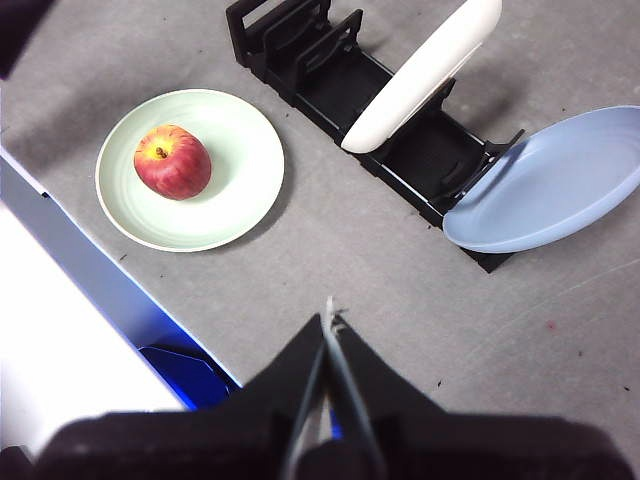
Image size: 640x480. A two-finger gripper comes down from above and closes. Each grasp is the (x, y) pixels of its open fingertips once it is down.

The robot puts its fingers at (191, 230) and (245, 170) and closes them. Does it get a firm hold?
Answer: No

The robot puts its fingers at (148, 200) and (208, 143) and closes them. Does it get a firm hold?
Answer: Yes

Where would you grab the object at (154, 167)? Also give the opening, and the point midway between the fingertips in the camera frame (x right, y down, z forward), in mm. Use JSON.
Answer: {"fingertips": [[134, 185], [214, 148]], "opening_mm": 90, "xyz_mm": [-160, -76, 474]}

